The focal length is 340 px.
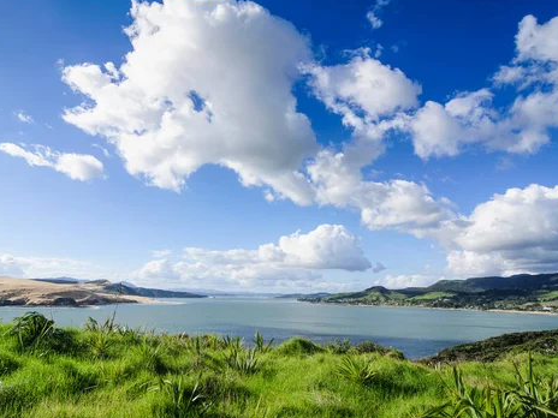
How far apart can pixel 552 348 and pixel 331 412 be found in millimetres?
34801

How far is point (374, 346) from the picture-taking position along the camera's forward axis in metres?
27.5

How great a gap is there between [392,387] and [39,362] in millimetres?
8321

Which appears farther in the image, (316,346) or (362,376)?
(316,346)

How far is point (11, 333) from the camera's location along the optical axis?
8270 mm

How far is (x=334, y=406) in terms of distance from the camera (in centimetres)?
657

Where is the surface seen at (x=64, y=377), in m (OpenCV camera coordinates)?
(-3.99, 3.14, 5.95)

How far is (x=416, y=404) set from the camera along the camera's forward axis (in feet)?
23.8

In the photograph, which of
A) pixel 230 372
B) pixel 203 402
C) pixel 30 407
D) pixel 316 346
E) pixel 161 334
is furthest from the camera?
pixel 316 346

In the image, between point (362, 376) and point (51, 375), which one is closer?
point (51, 375)

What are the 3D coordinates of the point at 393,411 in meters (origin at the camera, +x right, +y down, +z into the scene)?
(2.25, 4.04, 6.81)

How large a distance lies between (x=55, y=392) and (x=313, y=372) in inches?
251

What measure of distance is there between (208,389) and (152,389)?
45.8 inches

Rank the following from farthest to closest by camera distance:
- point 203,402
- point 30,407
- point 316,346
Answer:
point 316,346 > point 203,402 > point 30,407

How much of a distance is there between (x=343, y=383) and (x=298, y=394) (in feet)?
5.90

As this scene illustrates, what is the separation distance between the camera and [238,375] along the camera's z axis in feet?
27.5

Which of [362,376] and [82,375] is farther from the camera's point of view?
[362,376]

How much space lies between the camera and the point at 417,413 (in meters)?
6.56

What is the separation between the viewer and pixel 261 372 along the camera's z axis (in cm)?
936

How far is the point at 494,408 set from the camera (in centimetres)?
509

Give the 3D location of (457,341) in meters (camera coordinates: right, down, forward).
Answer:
(35.94, 27.13, 70.52)

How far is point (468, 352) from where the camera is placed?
40857 millimetres

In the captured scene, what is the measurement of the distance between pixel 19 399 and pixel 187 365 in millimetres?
4279
